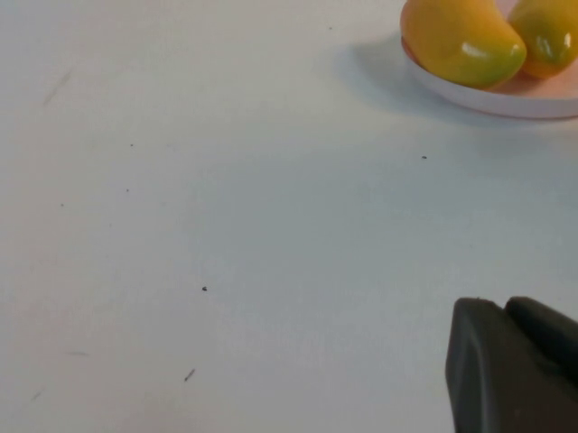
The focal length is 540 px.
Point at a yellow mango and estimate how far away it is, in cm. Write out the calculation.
Pixel: (461, 40)
Edge pixels: (405, 44), (523, 44)
Apparent span = 523 - 405 = 118 px
Actual span ~ 7.4 cm
Depth = focal length * actual span / apparent span = 540 * 7.4 / 118 = 33.9 cm
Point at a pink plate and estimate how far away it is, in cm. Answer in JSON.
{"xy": [504, 101], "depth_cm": 32.8}
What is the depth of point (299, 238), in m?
0.268
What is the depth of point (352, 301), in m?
0.236
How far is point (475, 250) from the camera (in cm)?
25.2
